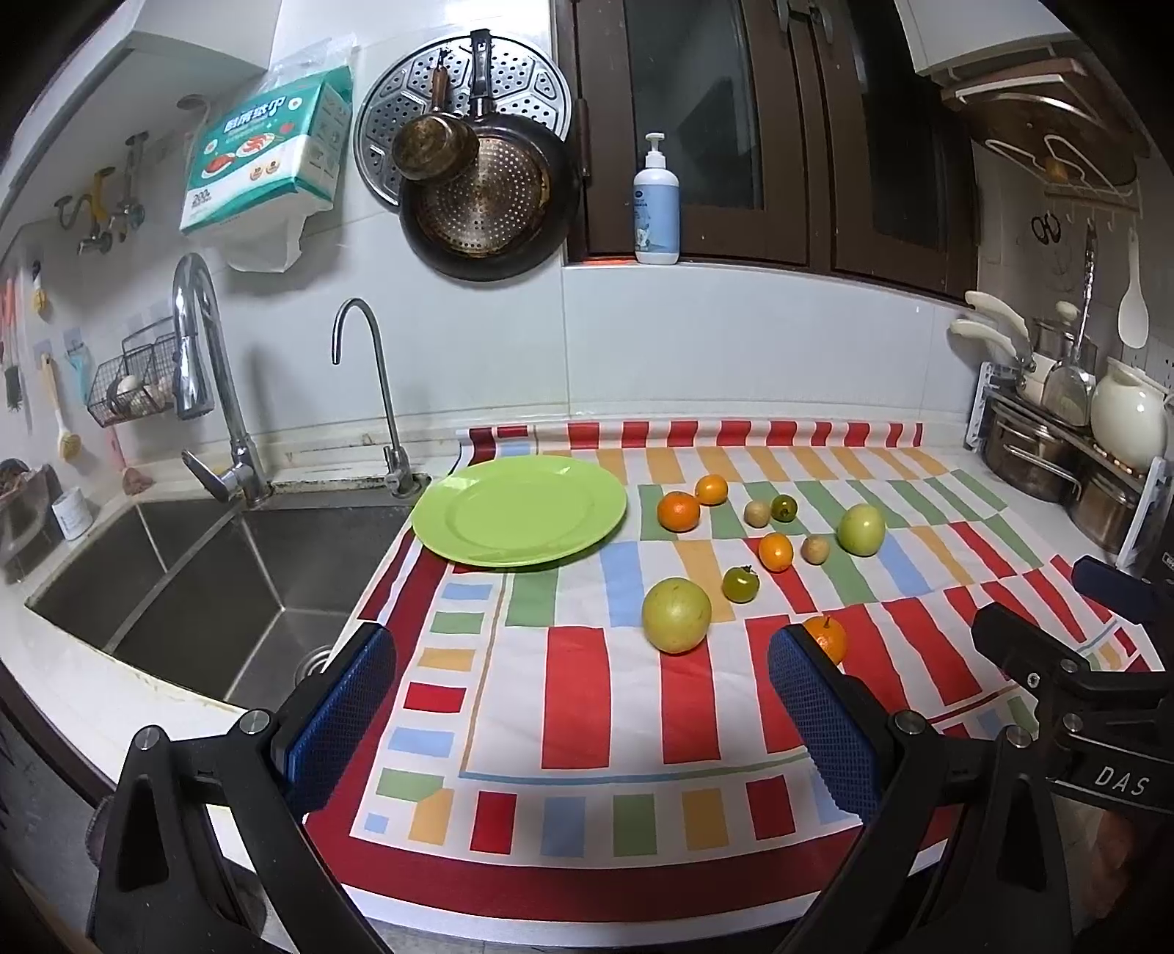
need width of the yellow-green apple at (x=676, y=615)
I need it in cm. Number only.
4.8
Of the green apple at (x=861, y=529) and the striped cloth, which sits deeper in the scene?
green apple
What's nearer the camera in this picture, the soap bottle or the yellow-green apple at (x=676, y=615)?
yellow-green apple
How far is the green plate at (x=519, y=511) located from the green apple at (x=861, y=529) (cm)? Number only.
34.6
